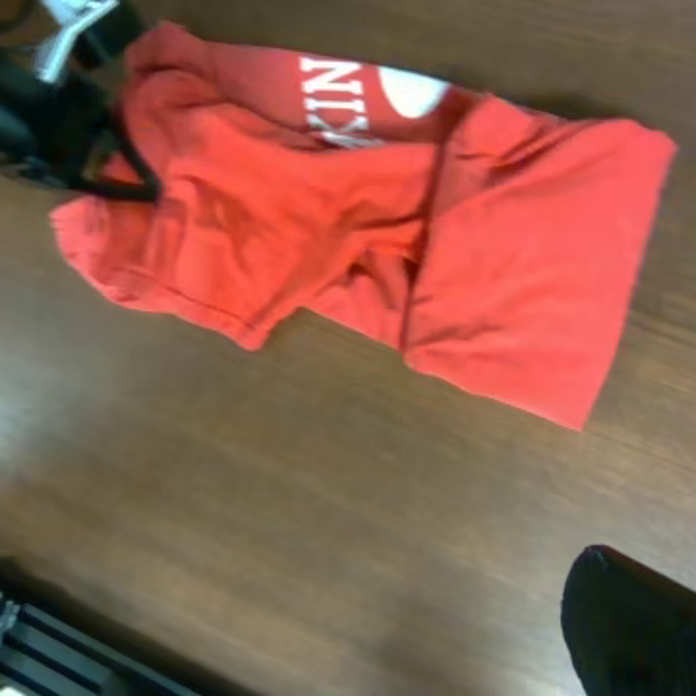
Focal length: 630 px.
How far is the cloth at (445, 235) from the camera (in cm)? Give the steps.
Real size ≈ 32.8 cm
Edge pixels: (149, 163), (633, 282)
Apparent size = √((633 − 149)² + (282 − 163)²) = 498 px
Distance = focal length × real size / apparent size = 630 × 32.8 / 498 = 41.5 cm
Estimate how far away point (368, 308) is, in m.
0.417
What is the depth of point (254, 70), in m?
0.457
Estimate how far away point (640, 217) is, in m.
0.374
